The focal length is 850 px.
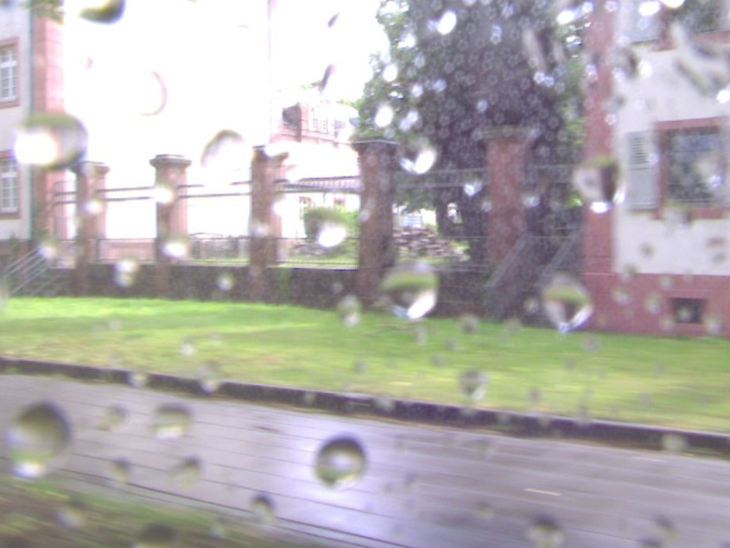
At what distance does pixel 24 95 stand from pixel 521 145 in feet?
57.1

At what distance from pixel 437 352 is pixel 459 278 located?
703cm

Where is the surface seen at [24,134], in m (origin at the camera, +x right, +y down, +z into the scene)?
(-10.22, -4.10, 27.35)

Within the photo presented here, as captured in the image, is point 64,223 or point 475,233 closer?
point 475,233

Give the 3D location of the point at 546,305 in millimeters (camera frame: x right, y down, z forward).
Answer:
(3351, 555, 15293)

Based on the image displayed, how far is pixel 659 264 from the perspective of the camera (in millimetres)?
14728

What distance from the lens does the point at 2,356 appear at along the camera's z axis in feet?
36.6

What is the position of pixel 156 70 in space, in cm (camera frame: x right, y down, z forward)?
(-681, -653, 2927)

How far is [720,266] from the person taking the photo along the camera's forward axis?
1405cm

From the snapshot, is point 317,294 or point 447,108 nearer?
point 447,108

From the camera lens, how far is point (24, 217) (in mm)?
27415

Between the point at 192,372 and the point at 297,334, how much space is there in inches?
160

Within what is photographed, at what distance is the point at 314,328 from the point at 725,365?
709 centimetres

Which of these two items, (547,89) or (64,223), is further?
(64,223)

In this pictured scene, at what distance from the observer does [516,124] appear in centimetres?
1732

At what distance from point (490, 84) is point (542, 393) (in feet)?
35.8

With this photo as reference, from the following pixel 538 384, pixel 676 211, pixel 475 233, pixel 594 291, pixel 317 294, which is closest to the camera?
pixel 538 384

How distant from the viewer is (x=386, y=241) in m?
18.7

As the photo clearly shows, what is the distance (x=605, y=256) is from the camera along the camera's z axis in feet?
50.3

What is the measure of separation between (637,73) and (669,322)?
14.4ft

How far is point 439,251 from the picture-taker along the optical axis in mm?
22040

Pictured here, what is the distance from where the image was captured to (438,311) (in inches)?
695

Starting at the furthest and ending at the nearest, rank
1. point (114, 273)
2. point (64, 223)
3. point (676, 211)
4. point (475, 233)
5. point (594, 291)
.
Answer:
point (64, 223) → point (114, 273) → point (475, 233) → point (594, 291) → point (676, 211)
